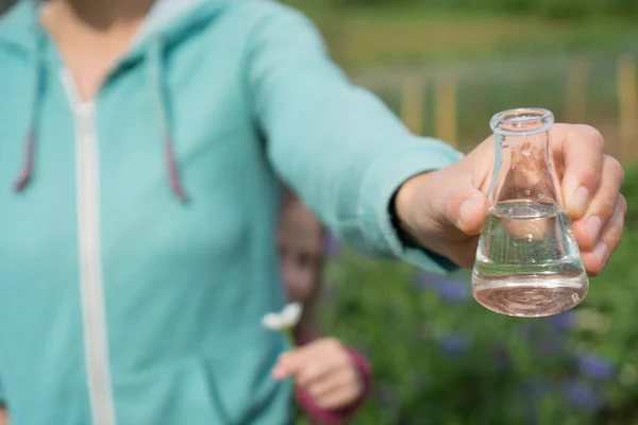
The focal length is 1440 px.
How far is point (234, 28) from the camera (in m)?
0.94
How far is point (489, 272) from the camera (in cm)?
63.0
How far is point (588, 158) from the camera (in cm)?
63.4
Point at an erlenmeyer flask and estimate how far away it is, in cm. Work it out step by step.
Position in the image: (526, 225)
Opposite edges: (522, 108), (531, 315)
Size in the image = √((531 − 522)² + (315 − 108)²) = 207 px
Physical size ≈ 9.0 cm
Depth = focal length × physical size / size in the image = 1440 × 9.0 / 207 = 62.6 cm
